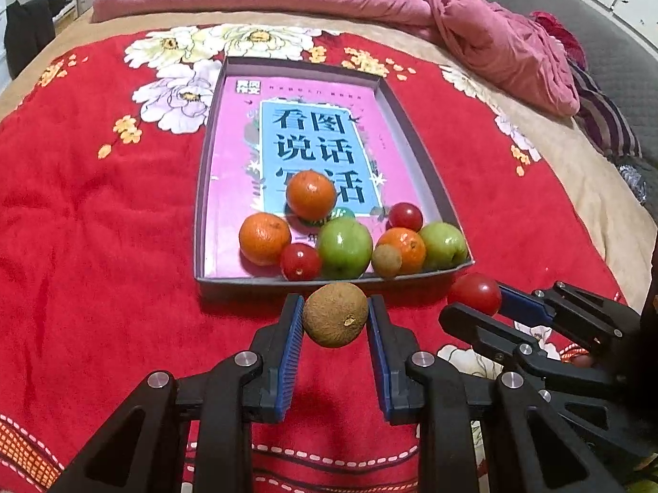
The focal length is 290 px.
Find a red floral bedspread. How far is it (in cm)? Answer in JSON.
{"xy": [106, 261], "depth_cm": 17.7}
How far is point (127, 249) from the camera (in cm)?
18.9
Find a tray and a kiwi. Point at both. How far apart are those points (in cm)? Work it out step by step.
Tray: at (281, 119), depth ≈ 31.7 cm
Kiwi: at (334, 315), depth ≈ 10.6 cm
Difference in the image plane ≈ 16.9 cm
Depth difference = 31.7 − 10.6 = 21.1 cm
Total distance = √(difference in the image plane² + depth difference²) = √(16.9² + 21.1²) = 27.0 cm
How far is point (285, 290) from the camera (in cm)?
19.9
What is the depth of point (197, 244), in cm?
18.6
